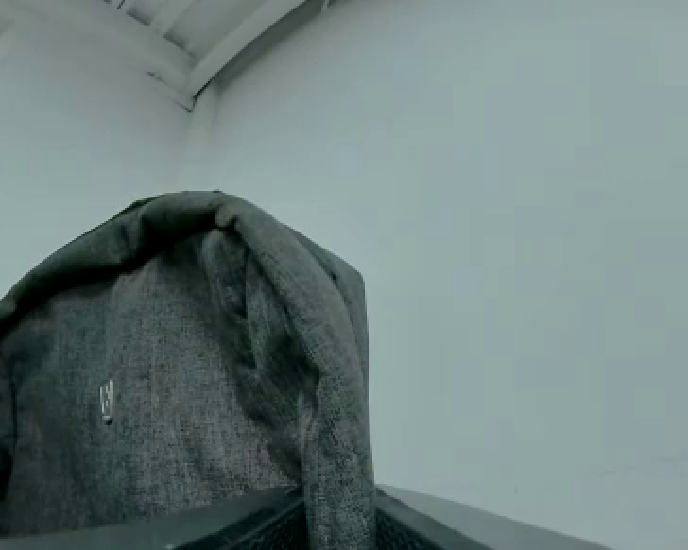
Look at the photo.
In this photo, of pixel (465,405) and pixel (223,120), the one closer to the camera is pixel (465,405).
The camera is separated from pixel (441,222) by 59.8 cm.
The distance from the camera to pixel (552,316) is 43.5 cm.
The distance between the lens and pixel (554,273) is 45.7 cm.
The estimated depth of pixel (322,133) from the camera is 87.8 cm.
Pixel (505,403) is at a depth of 42.1 cm.
